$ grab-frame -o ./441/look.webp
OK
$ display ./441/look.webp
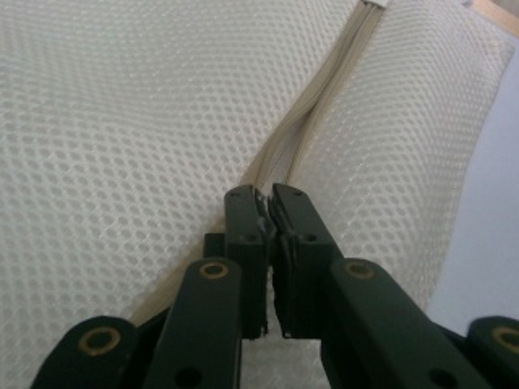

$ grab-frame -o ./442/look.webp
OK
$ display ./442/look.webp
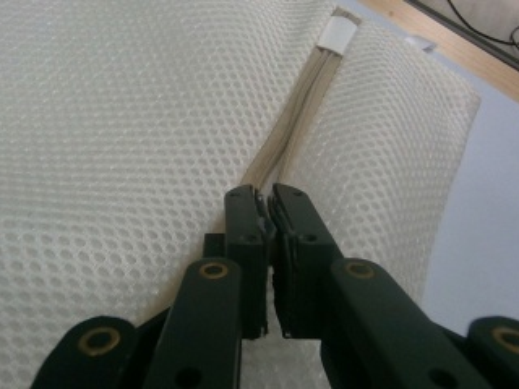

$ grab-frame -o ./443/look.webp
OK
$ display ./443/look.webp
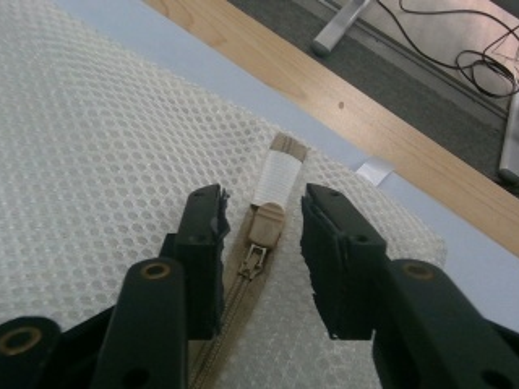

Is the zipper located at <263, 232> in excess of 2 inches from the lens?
yep
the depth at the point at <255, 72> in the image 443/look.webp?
Approximately 7.6 inches.
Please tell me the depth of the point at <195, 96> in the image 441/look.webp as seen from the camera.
The depth is 5.1 inches.
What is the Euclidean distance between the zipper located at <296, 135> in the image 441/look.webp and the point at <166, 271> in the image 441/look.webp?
Around 2.7 inches, point to point.
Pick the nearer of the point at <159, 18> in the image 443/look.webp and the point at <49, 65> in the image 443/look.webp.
It looks like the point at <49, 65> in the image 443/look.webp is nearer.
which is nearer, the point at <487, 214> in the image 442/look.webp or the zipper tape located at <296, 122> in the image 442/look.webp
It's the zipper tape located at <296, 122> in the image 442/look.webp.
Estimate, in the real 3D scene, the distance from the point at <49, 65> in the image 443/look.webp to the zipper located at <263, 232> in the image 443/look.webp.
About 3.8 inches, straight-line.
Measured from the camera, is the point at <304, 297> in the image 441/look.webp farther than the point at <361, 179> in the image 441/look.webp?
nope
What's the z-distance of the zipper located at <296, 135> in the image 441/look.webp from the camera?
That's 5.1 inches.
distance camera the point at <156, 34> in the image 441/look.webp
5.5 inches or so.
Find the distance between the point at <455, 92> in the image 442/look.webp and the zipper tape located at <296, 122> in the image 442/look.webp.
Close to 3.6 inches.
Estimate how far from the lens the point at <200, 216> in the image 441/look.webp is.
Its depth is about 3.6 inches.
